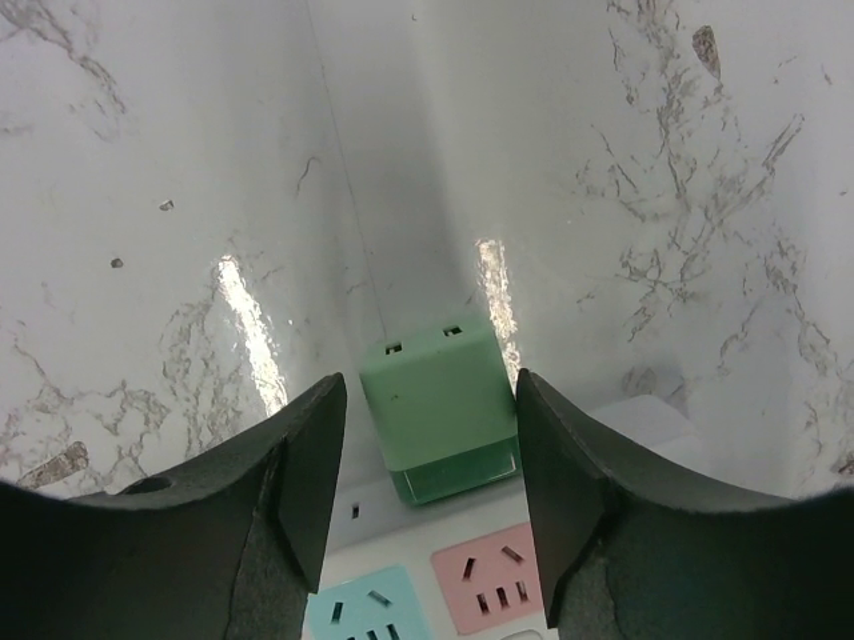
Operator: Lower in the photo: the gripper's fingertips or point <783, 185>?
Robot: The gripper's fingertips.
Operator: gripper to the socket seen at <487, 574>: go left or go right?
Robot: Right.
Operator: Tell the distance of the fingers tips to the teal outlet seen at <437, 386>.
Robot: 6 mm.
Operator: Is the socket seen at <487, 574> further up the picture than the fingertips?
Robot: No.
